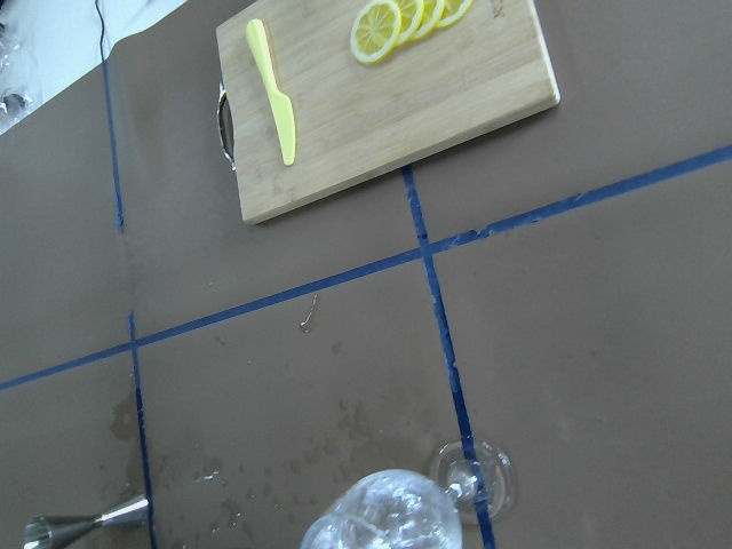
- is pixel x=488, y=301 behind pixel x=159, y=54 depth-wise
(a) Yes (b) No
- b
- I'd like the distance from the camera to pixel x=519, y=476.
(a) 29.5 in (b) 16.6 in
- b
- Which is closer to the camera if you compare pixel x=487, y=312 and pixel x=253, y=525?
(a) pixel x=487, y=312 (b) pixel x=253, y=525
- a
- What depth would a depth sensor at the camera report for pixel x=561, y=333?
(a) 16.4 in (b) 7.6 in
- a
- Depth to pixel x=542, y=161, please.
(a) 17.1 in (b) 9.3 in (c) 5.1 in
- a
